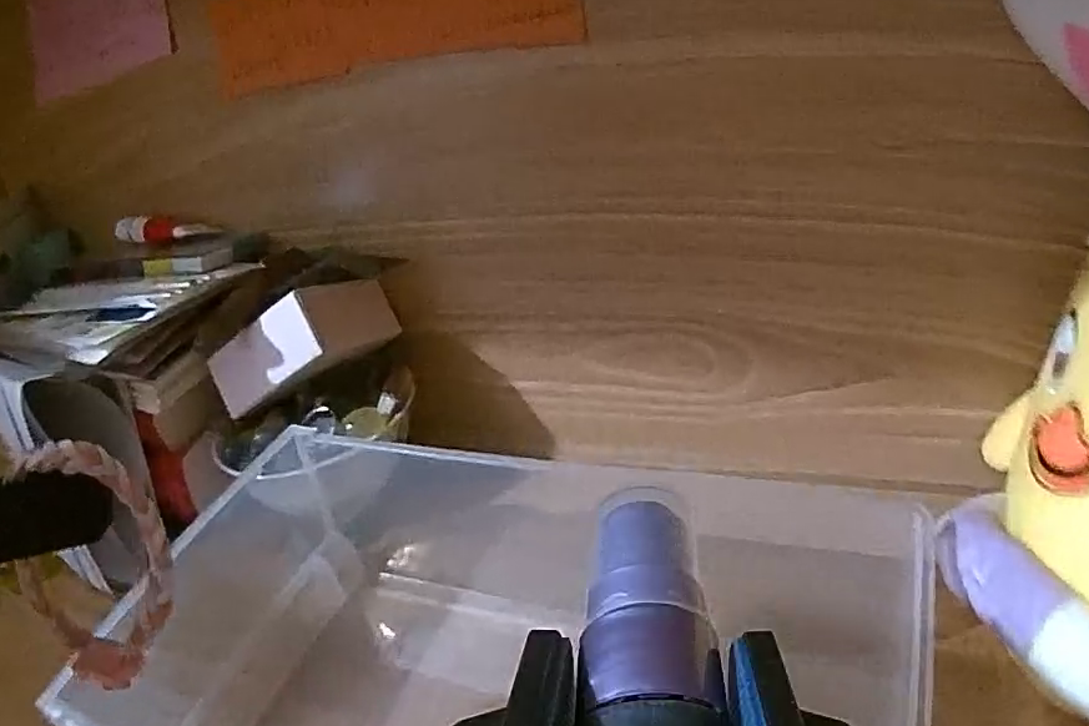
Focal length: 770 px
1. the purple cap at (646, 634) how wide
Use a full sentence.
Width-wise, the purple cap at (646, 634) comes in at 1.8 centimeters.
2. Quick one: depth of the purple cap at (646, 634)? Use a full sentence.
The purple cap at (646, 634) is at a depth of 11.2 centimeters.
